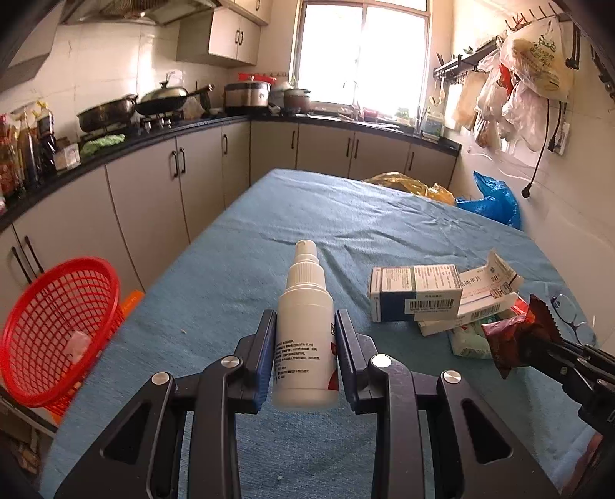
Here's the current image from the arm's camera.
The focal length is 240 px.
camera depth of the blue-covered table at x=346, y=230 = 0.315 meters
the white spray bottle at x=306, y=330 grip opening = 0.026 meters
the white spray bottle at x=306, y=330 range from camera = 0.100 meters
